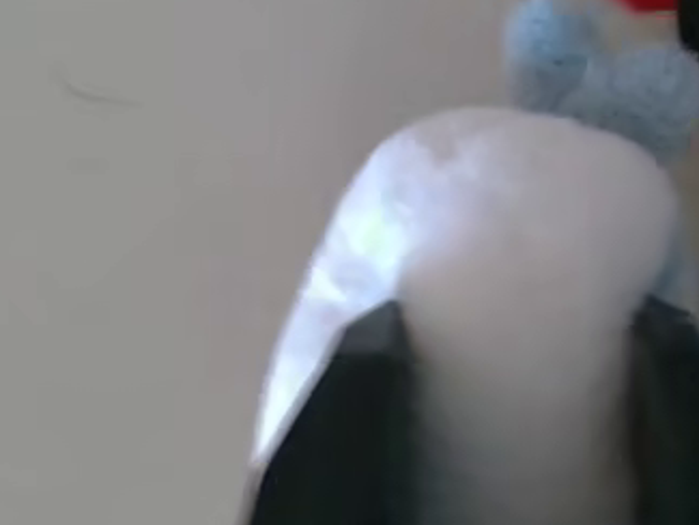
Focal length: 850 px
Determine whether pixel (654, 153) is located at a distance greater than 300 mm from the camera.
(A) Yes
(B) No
B
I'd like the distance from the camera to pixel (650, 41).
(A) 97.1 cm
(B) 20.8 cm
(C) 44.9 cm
B
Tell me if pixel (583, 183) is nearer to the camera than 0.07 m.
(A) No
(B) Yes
A
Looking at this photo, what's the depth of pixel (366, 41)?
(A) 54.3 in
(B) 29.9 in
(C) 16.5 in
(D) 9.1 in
D
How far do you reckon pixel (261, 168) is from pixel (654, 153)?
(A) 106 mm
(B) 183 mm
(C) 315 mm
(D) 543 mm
A
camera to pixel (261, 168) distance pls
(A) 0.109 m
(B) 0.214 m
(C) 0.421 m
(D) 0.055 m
B
